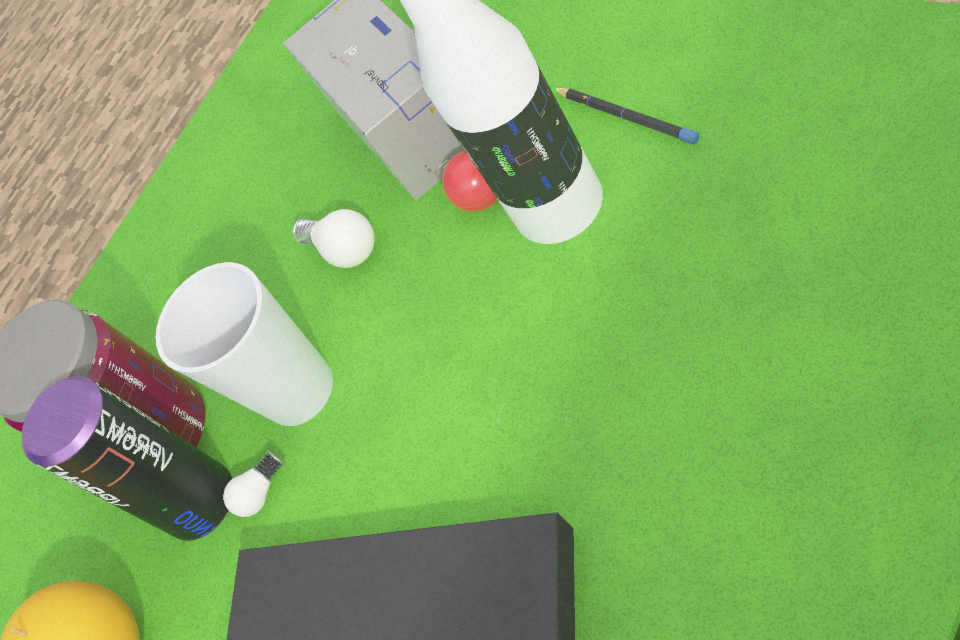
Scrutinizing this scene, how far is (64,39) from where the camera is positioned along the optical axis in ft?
7.597

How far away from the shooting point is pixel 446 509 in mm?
633

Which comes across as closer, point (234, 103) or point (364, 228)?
point (364, 228)

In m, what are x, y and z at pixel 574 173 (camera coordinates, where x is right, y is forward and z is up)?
(0.056, 0.656, 0.086)

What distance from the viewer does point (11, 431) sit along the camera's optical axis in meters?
0.807

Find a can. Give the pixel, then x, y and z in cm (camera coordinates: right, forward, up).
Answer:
(125, 458), at (-19.5, 61.1, -7.6)

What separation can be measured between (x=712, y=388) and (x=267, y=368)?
0.829ft

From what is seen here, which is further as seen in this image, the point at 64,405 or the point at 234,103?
the point at 234,103

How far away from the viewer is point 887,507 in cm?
53.7

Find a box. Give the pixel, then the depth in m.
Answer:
(377, 87), 0.715 m

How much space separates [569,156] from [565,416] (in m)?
0.151

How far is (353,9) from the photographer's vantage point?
2.503ft

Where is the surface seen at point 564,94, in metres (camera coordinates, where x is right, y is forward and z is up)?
(0.056, 0.743, 0.151)

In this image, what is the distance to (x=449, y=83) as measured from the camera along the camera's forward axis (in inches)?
22.77

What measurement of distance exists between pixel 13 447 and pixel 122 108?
57.06 inches

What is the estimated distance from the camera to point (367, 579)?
23.59 inches

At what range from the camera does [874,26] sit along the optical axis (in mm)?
677

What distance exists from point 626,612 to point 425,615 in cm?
10.3
